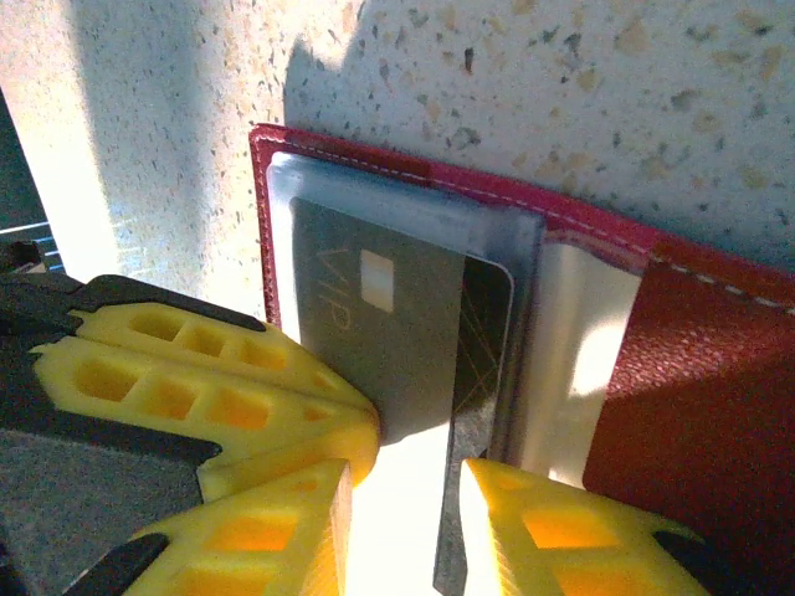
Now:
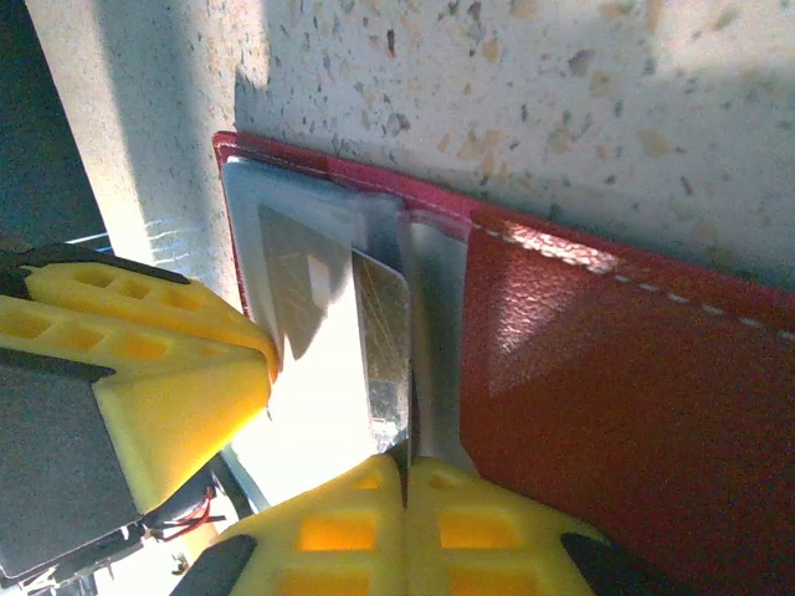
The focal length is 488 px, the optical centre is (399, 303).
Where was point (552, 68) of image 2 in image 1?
[652, 103]
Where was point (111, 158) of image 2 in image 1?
[66, 144]
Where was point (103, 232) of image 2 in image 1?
[43, 221]
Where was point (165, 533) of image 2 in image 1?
hidden
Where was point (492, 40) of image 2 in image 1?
[589, 70]
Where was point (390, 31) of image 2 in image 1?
[469, 50]
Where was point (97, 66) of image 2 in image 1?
[59, 45]
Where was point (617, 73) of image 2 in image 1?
[723, 114]
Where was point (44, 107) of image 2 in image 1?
out of view
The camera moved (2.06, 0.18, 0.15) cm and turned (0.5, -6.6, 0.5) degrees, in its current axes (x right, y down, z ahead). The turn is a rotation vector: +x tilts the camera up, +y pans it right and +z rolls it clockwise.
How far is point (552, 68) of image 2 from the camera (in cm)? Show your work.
In image 1: (652, 103)
Lens distortion: small
Without the rotation = (652, 103) rotated by (-0.5, 6.6, -0.5) degrees = (725, 91)
Disparity in x = 725 - 552 = 173 px
Pixels from centre = 725 - 399 = 326 px
Depth = (focal length * move right - pixels from centre * move ahead) / disparity = (488 * 2.06 - 326 * 0.15) / 173 = (1005.28 - 48.9) / 173 = 956.38 / 173 = 5.5 cm
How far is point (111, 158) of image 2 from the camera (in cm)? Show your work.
In image 1: (66, 144)
Lens distortion: small
Without the rotation = (66, 144) rotated by (-0.5, 6.6, -0.5) degrees = (142, 162)
Disparity in x = 142 - 111 = 31 px
Pixels from centre = 142 - 399 = -257 px
Depth = (focal length * move right - pixels from centre * move ahead) / disparity = (488 * 2.06 - (-257) * 0.15) / 31 = (1005.28 - (-38.55)) / 31 = 1043.83 / 31 = 33.7 cm
